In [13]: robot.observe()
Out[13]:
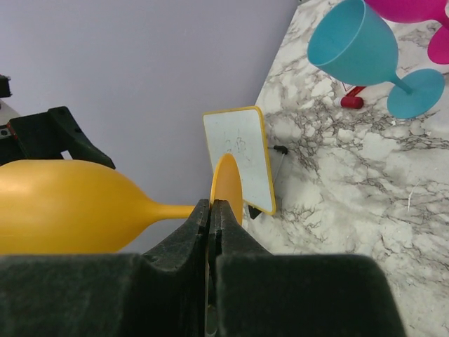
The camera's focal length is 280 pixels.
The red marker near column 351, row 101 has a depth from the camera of 459 mm.
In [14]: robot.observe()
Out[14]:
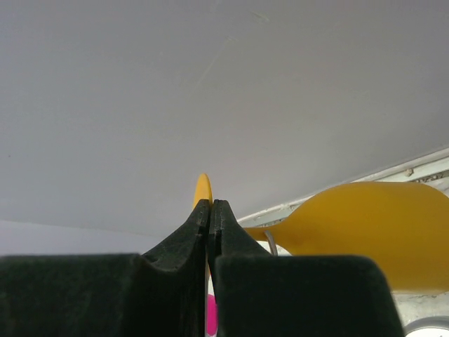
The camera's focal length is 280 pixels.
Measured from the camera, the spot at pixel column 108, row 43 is 222 mm away.
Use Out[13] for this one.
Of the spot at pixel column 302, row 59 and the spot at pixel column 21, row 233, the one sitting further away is the spot at pixel column 302, row 59.
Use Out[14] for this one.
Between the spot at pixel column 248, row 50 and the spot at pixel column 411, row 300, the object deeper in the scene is the spot at pixel column 411, row 300.
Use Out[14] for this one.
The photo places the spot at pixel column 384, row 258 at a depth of 154 mm.
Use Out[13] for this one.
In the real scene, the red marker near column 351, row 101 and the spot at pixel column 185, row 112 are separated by 467 mm, point to point.
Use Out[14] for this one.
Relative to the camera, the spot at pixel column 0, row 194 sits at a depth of 625 mm.
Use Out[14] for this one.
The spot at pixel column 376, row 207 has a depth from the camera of 163 mm.
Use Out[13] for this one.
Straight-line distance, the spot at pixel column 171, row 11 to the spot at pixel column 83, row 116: 355 mm.
